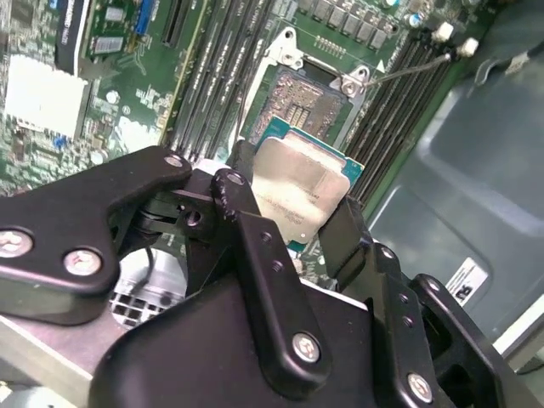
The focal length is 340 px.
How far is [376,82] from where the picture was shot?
0.232 meters

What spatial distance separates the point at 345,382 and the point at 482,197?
0.518 ft

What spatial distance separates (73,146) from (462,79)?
11.11 inches

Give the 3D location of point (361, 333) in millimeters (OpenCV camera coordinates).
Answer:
(23, 33, 83)

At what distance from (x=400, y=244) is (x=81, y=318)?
214 millimetres

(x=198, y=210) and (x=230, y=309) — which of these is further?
(x=198, y=210)

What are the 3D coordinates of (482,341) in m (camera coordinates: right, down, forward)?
(0.061, 0.040, 0.097)

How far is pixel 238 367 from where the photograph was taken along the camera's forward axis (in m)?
0.060

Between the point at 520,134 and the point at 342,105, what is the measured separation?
0.352ft

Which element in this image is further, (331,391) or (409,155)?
(409,155)

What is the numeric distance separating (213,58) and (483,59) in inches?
7.01

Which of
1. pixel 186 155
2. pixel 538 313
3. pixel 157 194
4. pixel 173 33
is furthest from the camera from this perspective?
pixel 186 155

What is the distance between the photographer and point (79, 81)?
0.218 meters

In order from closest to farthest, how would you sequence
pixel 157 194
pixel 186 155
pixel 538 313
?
pixel 157 194, pixel 538 313, pixel 186 155

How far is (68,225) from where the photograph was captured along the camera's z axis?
0.217 ft

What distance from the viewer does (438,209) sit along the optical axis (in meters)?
0.211

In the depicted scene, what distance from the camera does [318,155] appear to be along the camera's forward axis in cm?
14.2

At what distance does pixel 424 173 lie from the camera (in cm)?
23.7

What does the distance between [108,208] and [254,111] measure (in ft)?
0.578

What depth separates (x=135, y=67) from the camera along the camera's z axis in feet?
0.730

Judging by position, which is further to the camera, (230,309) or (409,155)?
(409,155)

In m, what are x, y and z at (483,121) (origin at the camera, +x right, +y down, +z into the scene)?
(0.131, -0.050, 0.206)

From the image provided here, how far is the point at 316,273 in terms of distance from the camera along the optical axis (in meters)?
0.303
